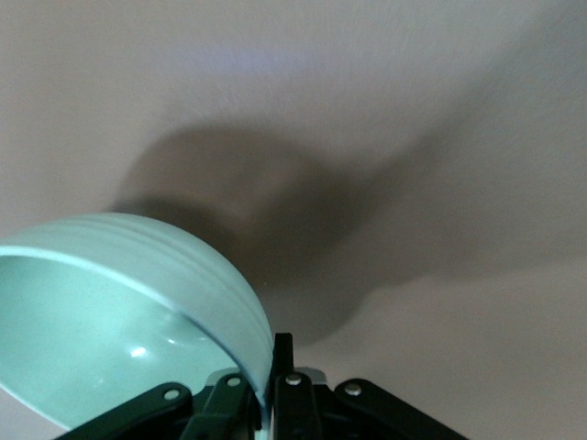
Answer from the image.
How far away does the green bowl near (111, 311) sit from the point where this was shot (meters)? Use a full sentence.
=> The depth of the green bowl near (111, 311) is 0.173 m.
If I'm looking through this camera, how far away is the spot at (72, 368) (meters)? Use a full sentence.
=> In this image, the depth of the spot at (72, 368) is roughly 0.161 m.
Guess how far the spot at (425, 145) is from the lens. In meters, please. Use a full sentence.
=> In camera coordinates, the spot at (425, 145) has a depth of 0.139 m.
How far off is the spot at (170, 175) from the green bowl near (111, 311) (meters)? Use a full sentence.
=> The straight-line distance between the green bowl near (111, 311) and the spot at (170, 175) is 0.073 m.
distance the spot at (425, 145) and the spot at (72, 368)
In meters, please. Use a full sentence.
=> Taking depth into account, the spot at (425, 145) and the spot at (72, 368) are 0.182 m apart.
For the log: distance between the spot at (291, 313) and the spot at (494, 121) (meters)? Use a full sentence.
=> The vector from the spot at (291, 313) to the spot at (494, 121) has a length of 0.137 m.
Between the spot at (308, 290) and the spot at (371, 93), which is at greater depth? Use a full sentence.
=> Between the spot at (308, 290) and the spot at (371, 93), the more distant from the lens is the spot at (308, 290).
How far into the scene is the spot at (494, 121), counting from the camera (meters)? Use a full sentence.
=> Judging by eye, the spot at (494, 121) is 0.129 m from the camera.
